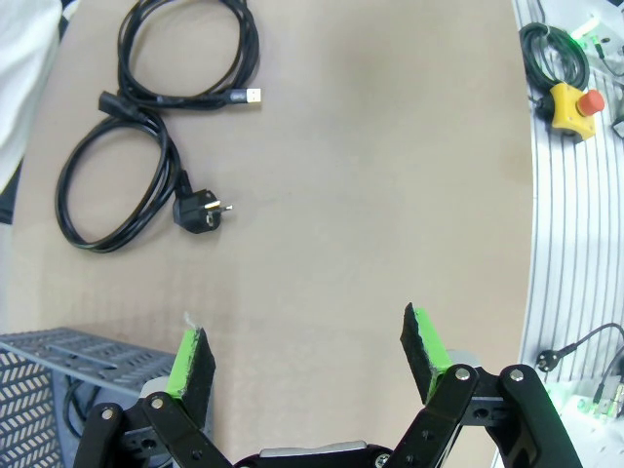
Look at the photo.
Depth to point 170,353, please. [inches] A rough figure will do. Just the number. 12
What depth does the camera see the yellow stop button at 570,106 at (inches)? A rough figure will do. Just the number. 17
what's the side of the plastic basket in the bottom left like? it's covered in a grid of small holes.
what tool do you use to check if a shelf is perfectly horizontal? a spirit level
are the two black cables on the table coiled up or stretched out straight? coiled up
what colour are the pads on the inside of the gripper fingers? bright green
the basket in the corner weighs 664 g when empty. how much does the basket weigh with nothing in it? it weighs 664 g when empty.
